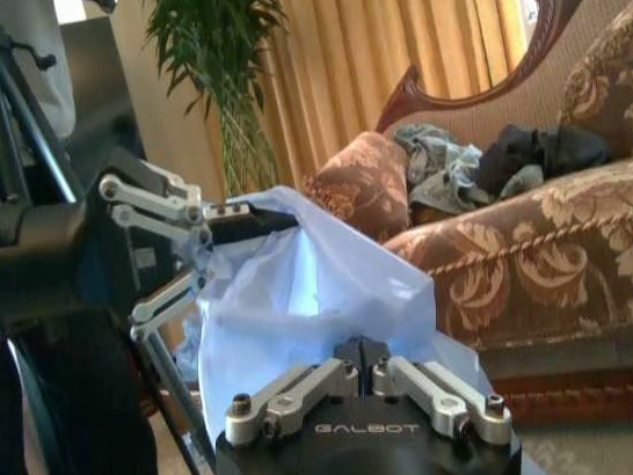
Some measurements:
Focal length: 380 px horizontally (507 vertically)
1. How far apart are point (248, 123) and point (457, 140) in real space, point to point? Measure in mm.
I get 1104 mm.
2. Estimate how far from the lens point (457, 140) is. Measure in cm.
Estimated at 166.9 cm.
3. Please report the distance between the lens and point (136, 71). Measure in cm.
Roughly 255.2 cm from the viewpoint.
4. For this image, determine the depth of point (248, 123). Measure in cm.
The depth is 210.0 cm.
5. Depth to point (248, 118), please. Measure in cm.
210.3 cm from the camera.
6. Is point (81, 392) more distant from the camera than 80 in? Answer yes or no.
no
